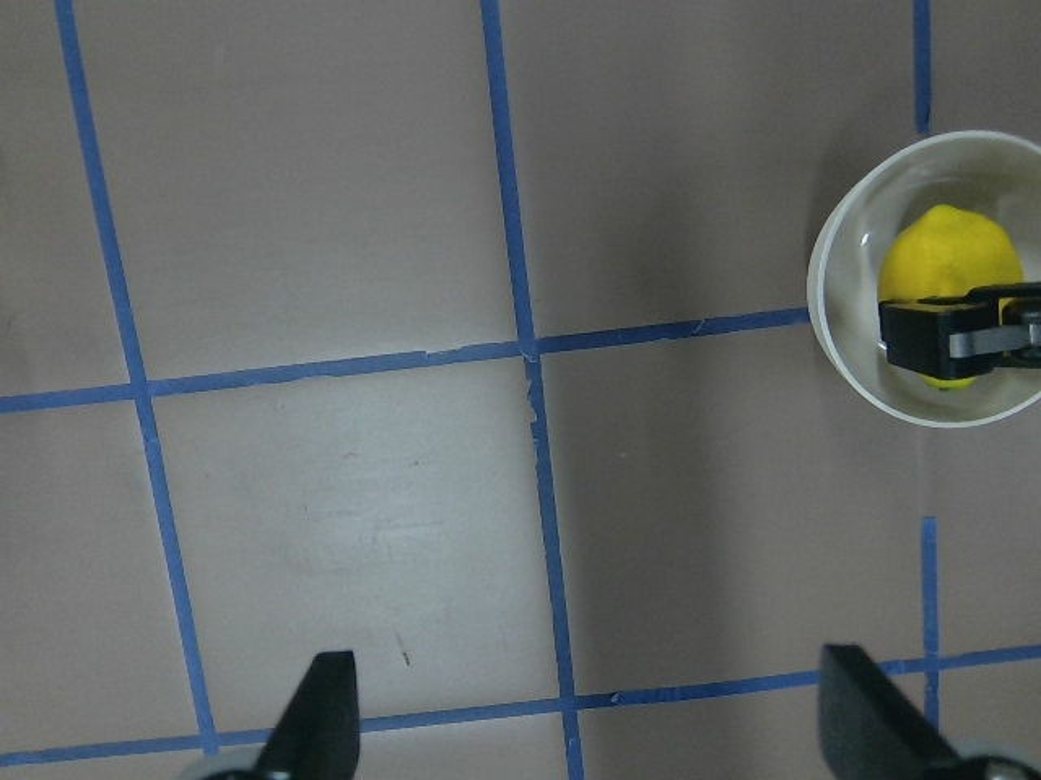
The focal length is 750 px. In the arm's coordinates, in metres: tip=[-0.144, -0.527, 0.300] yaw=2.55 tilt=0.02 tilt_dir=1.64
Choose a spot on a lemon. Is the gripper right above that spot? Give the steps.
Lemon: at (952, 251)
Spot straight below the gripper: (542, 421)
Gap right in the image ~ 0.211 m
Gap up in the image ~ 0.097 m
Image right, in the arm's axes = (cos(yaw), sin(yaw)) = (cos(2.55), sin(2.55)) = (-0.830, 0.558)
Image up, in the arm's axes = (-sin(yaw), cos(yaw)) = (-0.558, -0.830)
Move = gap right * image right + gap up * image up = 0.211 * (-0.830, 0.558) + 0.097 * (-0.558, -0.830) = (-0.229, 0.037) m
Target = tip + move = (-0.144, -0.527) + (-0.229, 0.037) = (-0.373, -0.490) m
Length of the move = sqrt((-0.229)**2 + 0.037**2) = 0.232 m
Lined up (within 0.02 m)? 0.232 >= 0.02, so no
